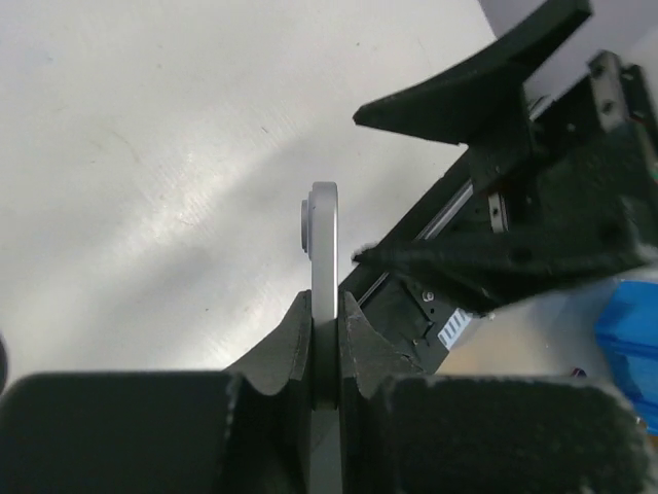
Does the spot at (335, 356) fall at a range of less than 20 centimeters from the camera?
Yes.
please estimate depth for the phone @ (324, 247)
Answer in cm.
11.7 centimeters.
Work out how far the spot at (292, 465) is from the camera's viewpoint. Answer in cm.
6.7 centimeters.
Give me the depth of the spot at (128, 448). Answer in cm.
3.0 centimeters.
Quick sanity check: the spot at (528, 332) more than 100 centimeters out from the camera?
No.
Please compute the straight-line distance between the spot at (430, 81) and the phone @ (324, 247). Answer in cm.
15.2 centimeters.
